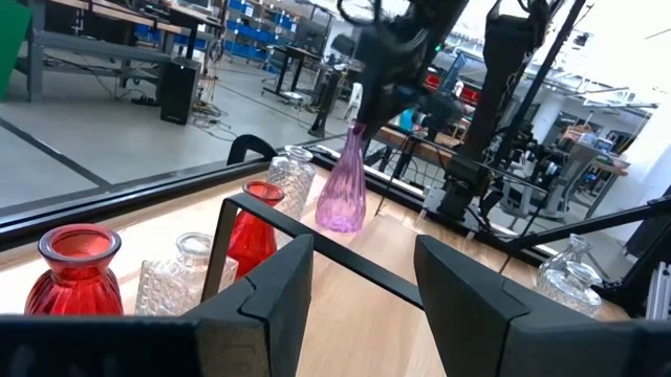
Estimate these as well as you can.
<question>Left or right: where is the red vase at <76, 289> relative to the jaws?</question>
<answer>That's left.</answer>
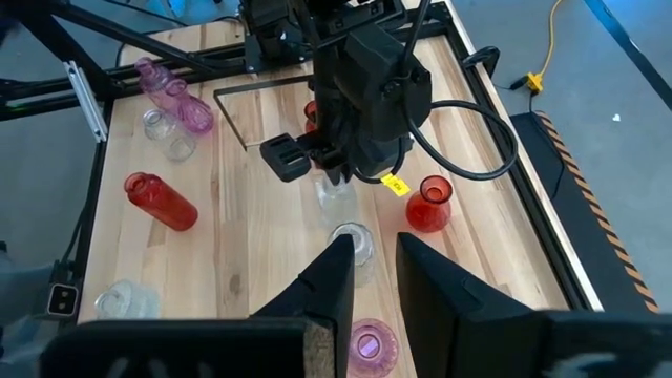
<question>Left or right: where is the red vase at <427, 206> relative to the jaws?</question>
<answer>That's right.</answer>
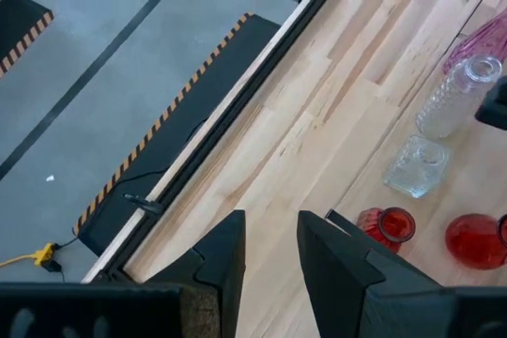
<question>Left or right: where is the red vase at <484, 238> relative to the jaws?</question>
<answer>That's right.</answer>
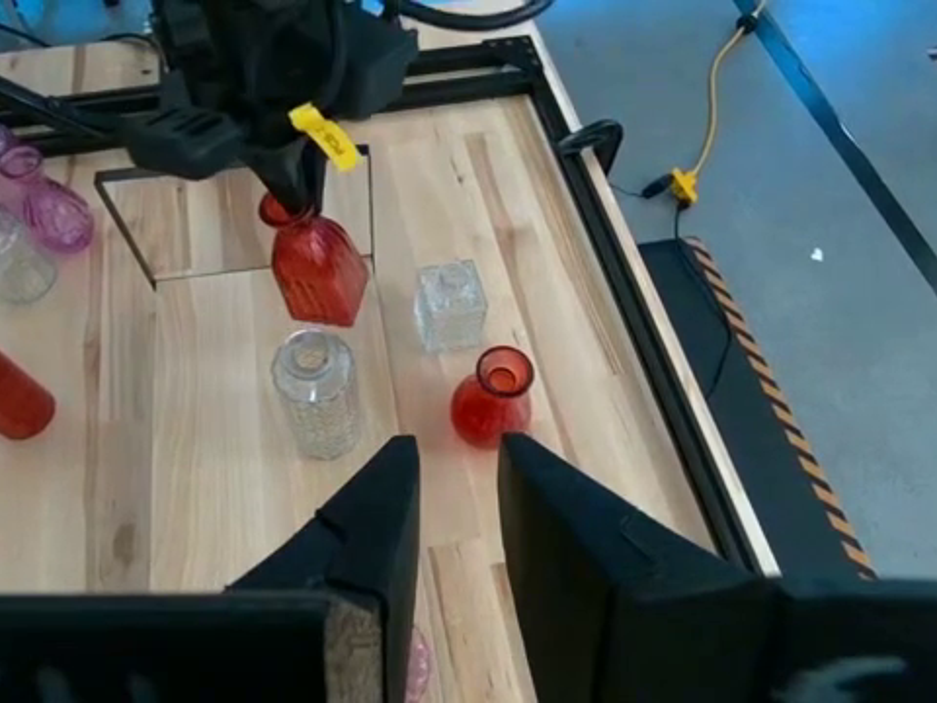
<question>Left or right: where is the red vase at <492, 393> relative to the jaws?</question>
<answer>That's right.</answer>
